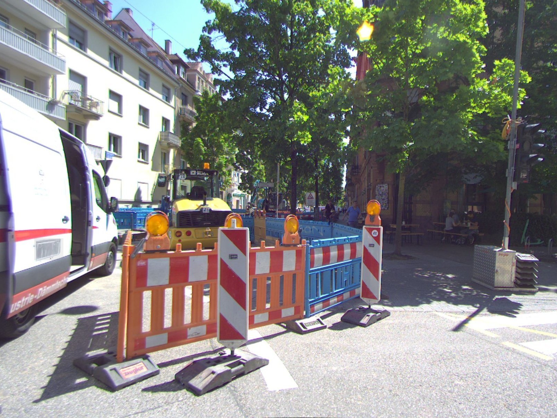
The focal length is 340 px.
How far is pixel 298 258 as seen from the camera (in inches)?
168

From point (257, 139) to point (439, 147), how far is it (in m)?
14.5

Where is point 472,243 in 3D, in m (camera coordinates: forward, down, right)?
(13.36, 1.34, 7.88)

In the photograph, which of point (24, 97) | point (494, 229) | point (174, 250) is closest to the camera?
point (174, 250)

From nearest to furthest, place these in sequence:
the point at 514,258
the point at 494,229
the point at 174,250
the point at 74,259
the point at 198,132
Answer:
the point at 174,250 < the point at 74,259 < the point at 514,258 < the point at 494,229 < the point at 198,132

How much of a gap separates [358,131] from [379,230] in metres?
4.76

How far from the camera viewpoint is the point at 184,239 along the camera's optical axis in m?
3.34

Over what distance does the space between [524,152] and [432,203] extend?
11.3m

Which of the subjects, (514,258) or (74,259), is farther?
(514,258)

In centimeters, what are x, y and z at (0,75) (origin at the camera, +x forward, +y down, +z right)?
(331, -116, -252)

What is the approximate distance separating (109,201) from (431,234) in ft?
48.1

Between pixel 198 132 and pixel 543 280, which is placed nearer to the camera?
pixel 543 280

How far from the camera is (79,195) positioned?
4.60 m

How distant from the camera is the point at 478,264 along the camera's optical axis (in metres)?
8.81

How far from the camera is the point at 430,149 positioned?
9.90 metres

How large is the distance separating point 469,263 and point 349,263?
580 centimetres

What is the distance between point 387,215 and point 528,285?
12.8 m

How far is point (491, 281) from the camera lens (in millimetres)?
6879

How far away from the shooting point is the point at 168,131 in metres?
35.2

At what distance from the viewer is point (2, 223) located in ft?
7.83

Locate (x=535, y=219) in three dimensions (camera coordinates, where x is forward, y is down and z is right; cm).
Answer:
(1367, 44, 1079)

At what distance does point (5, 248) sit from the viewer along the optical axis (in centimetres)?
240
